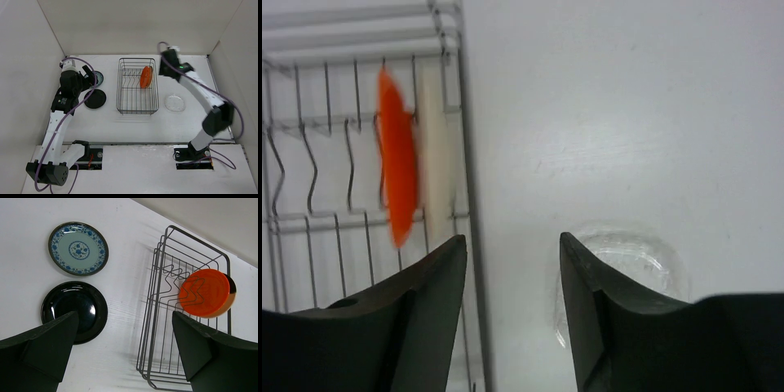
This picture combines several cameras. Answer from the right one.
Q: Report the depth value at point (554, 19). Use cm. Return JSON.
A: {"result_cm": 34.4}
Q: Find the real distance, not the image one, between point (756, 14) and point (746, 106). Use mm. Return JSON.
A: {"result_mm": 100}
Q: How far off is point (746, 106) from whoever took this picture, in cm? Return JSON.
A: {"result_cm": 34.8}
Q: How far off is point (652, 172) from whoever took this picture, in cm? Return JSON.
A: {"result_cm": 34.8}
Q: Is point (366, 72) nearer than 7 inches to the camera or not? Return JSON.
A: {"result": false}
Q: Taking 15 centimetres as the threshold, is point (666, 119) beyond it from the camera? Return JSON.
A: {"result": true}
